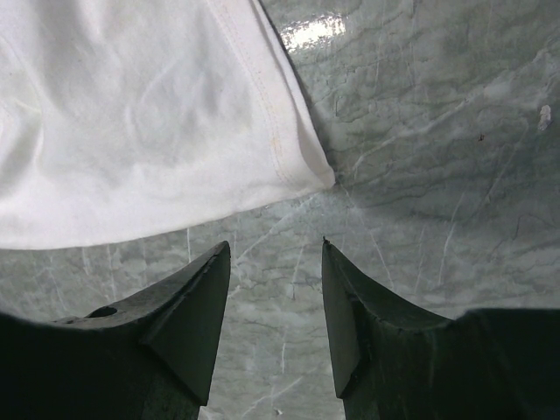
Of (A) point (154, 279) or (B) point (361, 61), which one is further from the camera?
(A) point (154, 279)

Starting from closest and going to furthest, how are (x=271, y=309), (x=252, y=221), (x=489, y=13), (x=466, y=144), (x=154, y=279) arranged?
(x=489, y=13), (x=466, y=144), (x=252, y=221), (x=271, y=309), (x=154, y=279)

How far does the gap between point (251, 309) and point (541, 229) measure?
0.553 ft

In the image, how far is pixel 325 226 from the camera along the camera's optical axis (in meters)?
0.182

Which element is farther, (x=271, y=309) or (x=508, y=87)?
(x=271, y=309)

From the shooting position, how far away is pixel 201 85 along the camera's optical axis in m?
0.171

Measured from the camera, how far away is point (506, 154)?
0.136 meters

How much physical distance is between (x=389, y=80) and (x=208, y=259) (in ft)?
0.332

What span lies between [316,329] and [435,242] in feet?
0.313

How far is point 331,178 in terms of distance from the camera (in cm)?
16.1

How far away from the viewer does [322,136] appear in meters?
0.162

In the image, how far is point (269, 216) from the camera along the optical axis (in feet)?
0.635

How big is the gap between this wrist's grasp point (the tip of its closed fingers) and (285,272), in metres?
0.060

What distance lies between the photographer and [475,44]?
0.125 meters

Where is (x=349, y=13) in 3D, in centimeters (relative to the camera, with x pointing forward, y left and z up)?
(13.6, -2.5, 7.8)

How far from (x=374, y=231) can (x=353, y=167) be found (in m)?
0.035

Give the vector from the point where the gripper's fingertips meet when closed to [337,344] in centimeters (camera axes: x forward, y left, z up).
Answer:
(-4.7, -2.0, -2.2)

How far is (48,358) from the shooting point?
43mm

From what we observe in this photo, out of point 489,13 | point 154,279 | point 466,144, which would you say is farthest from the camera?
point 154,279

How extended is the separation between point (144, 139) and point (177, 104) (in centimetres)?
2.8

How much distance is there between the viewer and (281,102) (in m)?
0.159

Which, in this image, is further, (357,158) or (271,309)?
(271,309)

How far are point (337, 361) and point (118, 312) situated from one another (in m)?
0.063

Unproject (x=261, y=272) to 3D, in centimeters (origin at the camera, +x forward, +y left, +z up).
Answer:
(21.4, 1.6, -4.0)

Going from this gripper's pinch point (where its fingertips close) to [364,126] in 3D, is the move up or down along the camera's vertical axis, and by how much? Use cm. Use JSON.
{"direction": "up", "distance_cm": 5.5}

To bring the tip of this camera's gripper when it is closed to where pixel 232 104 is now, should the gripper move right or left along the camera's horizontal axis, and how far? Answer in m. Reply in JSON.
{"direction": "left", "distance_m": 0.022}

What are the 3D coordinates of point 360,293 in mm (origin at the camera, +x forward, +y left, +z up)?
(89, -19, -22)
